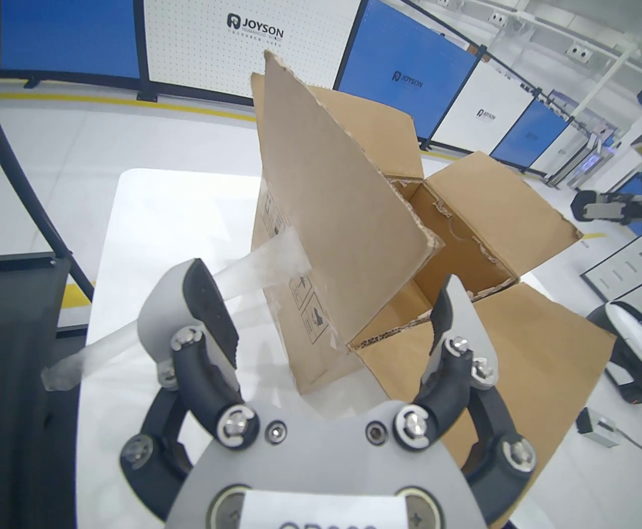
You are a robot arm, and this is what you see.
Is the surface at <183, 16> in excess of 310cm from the lens? Yes or no?
=> No
Checking: how far is the surface at <175, 25> from my camera right now, in cm?
=> 147cm.
What's the 3D distance the surface at <524, 368> to the surface at <513, 75>, in cm?
=> That's roughly 379cm.
From this vantage point, how far off is the surface at <488, 67>, in cm?
=> Around 236cm.
Camera-to-surface at <178, 255> range, in cm?
=> The surface at <178, 255> sits about 36cm away.
